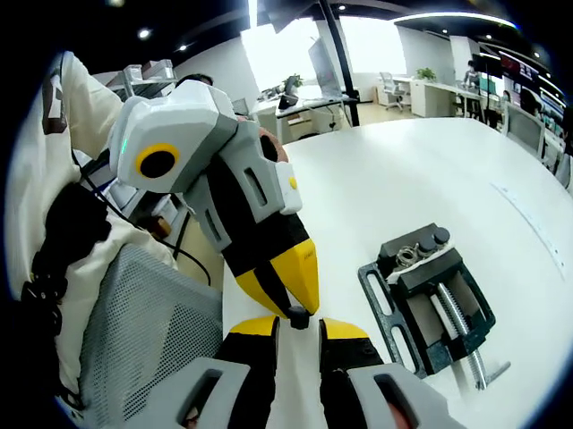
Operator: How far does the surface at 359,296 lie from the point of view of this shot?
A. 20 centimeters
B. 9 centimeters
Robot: A
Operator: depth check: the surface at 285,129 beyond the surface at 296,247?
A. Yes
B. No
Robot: A
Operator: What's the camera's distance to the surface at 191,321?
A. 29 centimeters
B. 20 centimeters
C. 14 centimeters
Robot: B
